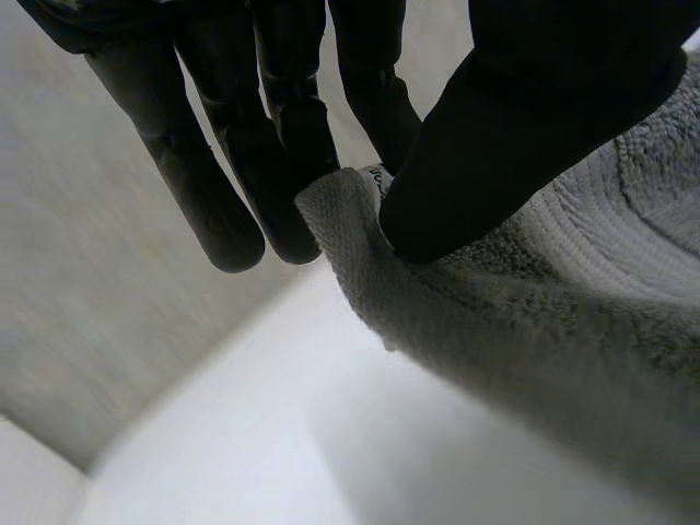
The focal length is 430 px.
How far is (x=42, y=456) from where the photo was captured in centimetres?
51.3

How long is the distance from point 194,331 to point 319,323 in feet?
0.725

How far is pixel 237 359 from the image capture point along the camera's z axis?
1.748 feet

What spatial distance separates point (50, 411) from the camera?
54.5 centimetres

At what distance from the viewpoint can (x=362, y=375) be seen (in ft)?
1.149

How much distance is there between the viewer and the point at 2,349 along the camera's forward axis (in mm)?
515

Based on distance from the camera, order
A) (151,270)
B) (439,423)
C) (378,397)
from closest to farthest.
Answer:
(439,423)
(378,397)
(151,270)

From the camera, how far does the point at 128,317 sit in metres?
0.560

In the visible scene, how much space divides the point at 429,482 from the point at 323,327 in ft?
0.805

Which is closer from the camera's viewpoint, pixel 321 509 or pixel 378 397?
pixel 321 509

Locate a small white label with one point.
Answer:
(376, 174)

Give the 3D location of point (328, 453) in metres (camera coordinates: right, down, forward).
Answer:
(-0.016, 0.132, 0.302)

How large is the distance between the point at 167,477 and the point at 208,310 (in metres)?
0.232

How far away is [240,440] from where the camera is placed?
38.6cm

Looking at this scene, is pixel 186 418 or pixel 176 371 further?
pixel 176 371

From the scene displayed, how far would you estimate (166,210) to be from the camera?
1.820ft

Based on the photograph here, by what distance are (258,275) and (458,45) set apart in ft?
1.529

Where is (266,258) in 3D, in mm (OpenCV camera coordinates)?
(-120, -11, 612)
